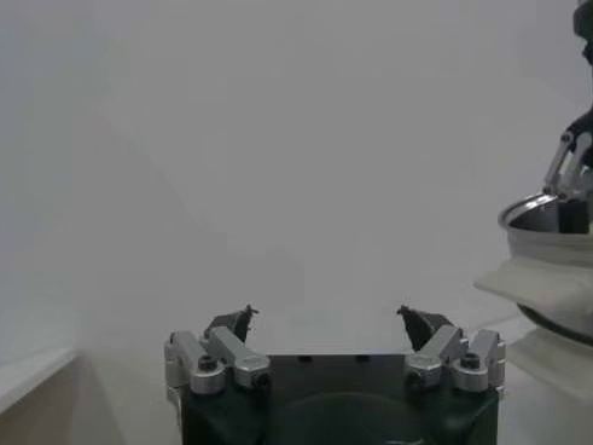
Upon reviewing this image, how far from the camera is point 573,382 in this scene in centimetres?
25.2

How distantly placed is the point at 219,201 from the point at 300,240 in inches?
5.51

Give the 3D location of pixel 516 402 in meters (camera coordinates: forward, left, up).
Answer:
(0.435, -0.247, -0.201)

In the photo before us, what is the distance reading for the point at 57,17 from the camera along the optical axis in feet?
1.915

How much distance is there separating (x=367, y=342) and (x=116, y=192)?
0.465 meters

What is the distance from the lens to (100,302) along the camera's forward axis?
2.115ft

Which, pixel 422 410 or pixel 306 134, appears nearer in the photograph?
pixel 422 410

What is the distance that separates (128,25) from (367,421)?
2.093 feet

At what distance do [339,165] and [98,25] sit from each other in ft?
1.346

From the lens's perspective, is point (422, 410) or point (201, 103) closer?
point (422, 410)

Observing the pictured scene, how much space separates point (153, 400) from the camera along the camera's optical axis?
668 mm

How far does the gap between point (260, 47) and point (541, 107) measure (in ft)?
1.434

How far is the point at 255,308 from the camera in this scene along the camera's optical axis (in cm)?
64.5

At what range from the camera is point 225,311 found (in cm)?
64.6

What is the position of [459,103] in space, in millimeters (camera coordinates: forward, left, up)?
(597, -249, 181)

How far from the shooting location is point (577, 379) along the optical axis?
0.826ft

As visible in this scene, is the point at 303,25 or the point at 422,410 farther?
the point at 303,25

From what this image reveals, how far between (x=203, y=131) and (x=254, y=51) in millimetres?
140

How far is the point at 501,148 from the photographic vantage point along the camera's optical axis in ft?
1.987

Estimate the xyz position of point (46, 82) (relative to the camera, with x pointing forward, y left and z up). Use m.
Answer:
(0.598, 0.373, 0.208)

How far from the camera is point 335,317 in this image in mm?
646
